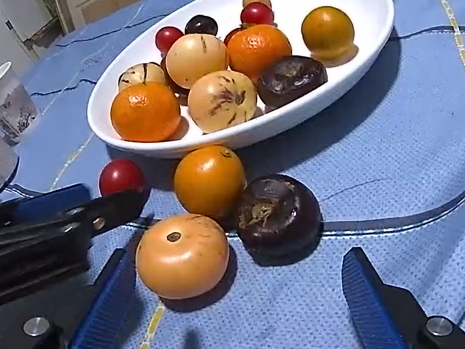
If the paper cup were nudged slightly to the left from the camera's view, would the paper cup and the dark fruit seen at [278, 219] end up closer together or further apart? further apart
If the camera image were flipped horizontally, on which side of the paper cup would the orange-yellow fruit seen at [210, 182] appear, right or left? left
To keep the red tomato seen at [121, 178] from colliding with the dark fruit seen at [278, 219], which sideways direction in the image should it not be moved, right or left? right
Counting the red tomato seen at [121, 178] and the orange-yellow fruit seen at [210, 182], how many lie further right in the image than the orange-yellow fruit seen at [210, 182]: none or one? none
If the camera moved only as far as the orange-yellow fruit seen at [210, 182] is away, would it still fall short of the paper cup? yes
